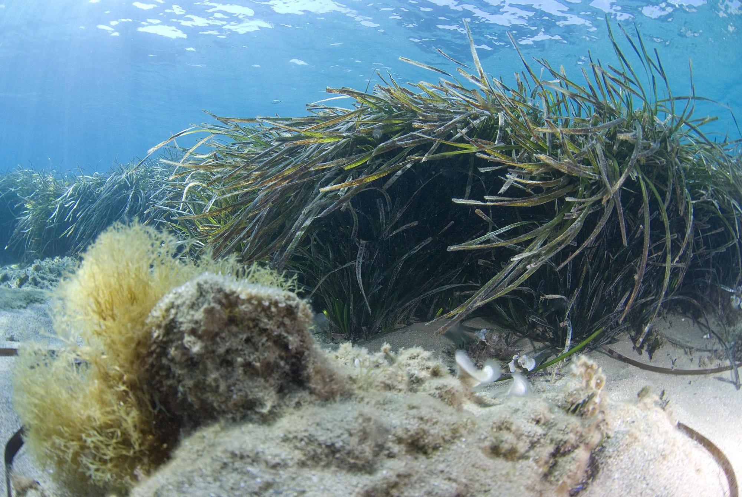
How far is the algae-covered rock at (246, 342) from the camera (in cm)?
40.3
